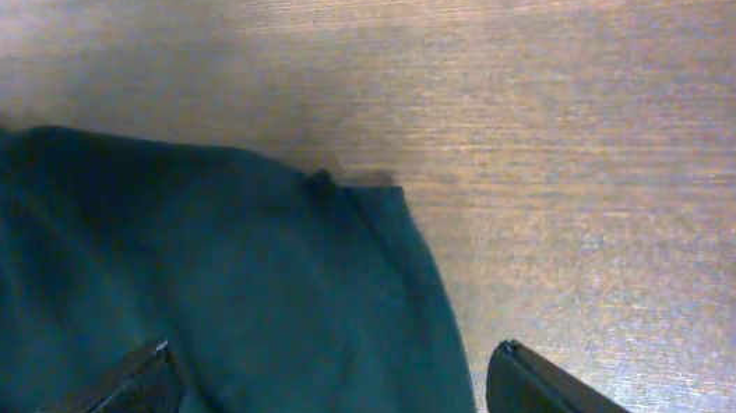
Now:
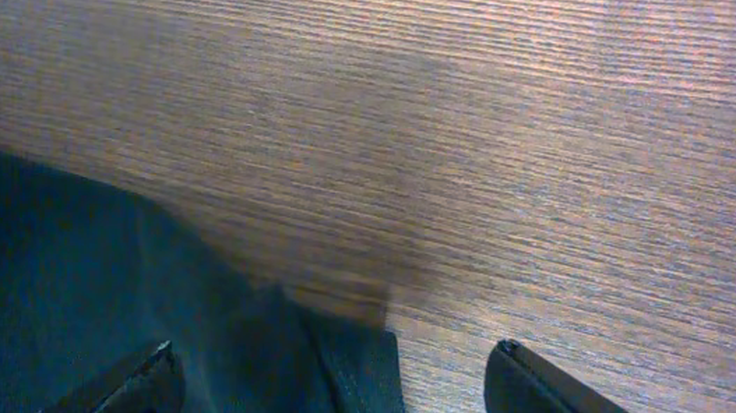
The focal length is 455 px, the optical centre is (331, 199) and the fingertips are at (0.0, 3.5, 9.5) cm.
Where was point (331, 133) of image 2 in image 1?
[342, 84]
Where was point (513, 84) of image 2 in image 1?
[449, 28]
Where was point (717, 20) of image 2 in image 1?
out of view
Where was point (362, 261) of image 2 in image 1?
[374, 155]
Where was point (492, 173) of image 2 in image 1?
[445, 85]
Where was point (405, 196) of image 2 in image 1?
[394, 111]
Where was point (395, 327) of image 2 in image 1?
[402, 186]
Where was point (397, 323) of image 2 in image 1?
[403, 185]
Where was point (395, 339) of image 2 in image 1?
[402, 190]
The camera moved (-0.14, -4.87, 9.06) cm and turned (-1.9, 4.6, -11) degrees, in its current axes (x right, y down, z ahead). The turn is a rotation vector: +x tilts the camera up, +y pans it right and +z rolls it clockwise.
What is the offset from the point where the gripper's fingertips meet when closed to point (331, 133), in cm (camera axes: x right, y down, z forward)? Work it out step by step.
Match in image 1: (342, 84)
Lens distortion: small
Without the rotation = (342, 84) rotated by (1.9, -4.6, 11) degrees = (329, 69)
Parallax in y = 69 - 133 = -64 px
Pixels from centre = 69 - 199 = -130 px
Depth = (focal length * move down - pixels from centre * move ahead) / parallax = (455 * (-4.87) - (-130) * 9.06) / (-64) = (-2215.85 - (-1177.8)) / (-64) = -1038.05 / (-64) = 16.2 cm
Right of the camera = (x - centre x) * depth / focal length = (331 - 331) * 16.2 / 455 = 0.0 cm
Down from the camera = (y - centre y) * depth / focal length = (133 - 199) * 16.2 / 455 = -2.3 cm
From the fingertips = (right, down, depth) - fingertips = (0.0, -2.3, 16.2) - (0.0, 3.5, 9.5) = (0.0, -5.8, 6.7) cm
Between the fingers? no
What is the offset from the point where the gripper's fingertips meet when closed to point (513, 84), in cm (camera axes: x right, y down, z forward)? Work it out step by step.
Match in image 1: (449, 28)
Lens distortion: small
Without the rotation = (449, 28) rotated by (1.9, -4.6, 11) degrees = (444, 36)
Parallax in x = 444 - 513 = -69 px
Pixels from centre = 444 - 331 = 113 px
Depth = (focal length * move right - pixels from centre * move ahead) / parallax = (455 * (-0.14) - 113 * 9.06) / (-69) = (-63.7 - 1023.78) / (-69) = -1087.48 / (-69) = 15.8 cm
Right of the camera = (x - centre x) * depth / focal length = (513 - 331) * 15.8 / 455 = 6.3 cm
Down from the camera = (y - centre y) * depth / focal length = (84 - 199) * 15.8 / 455 = -4.0 cm
From the fingertips = (right, down, depth) - fingertips = (6.3, -4.0, 15.8) - (0.0, 3.5, 9.5) = (6.3, -7.5, 6.3) cm
Between the fingers? no
